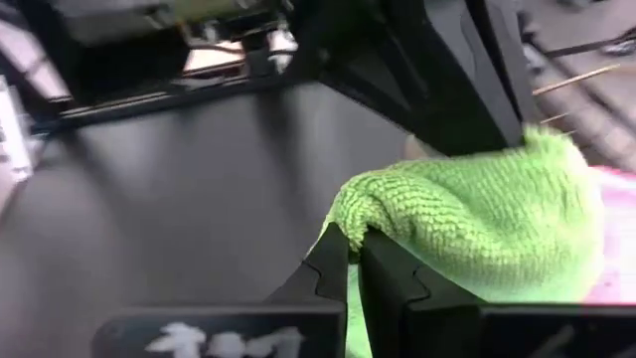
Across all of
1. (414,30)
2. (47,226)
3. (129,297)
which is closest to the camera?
(414,30)

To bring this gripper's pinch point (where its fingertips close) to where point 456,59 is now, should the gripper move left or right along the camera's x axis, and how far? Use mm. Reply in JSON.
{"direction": "right", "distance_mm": 29}

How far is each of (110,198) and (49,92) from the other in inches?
9.54

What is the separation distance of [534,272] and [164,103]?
0.57 meters

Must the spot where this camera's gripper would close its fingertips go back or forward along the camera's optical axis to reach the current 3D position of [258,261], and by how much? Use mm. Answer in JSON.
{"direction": "forward", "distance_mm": 233}

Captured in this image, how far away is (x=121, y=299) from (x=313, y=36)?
34.8 cm

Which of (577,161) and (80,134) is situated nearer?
(577,161)

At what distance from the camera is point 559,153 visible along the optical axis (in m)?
0.10

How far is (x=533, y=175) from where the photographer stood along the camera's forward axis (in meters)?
0.10

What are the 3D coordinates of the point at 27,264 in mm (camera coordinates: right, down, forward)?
(-338, 97, 370)

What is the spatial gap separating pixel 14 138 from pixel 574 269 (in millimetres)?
642

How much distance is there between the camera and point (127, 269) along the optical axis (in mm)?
352

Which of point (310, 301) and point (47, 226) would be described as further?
point (47, 226)

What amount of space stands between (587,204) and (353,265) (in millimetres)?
79

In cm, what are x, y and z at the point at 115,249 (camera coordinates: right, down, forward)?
(-23.5, 8.0, 37.1)

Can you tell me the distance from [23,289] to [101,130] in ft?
0.86

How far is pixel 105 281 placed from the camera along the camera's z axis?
13.61 inches

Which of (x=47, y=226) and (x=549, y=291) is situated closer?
(x=549, y=291)

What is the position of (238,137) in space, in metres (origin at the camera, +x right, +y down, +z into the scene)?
(-0.117, -0.062, 0.472)

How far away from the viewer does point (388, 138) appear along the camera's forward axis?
435mm

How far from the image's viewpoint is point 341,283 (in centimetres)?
6.4

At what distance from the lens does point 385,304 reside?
0.07 meters

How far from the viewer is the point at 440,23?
3.52 inches

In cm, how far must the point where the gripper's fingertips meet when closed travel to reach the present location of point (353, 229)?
1.3

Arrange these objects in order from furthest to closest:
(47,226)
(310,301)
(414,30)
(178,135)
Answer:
(178,135) > (47,226) > (414,30) > (310,301)

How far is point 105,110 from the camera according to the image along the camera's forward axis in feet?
1.75

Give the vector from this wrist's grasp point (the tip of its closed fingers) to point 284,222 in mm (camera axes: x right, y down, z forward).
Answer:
(-49, 29, 260)
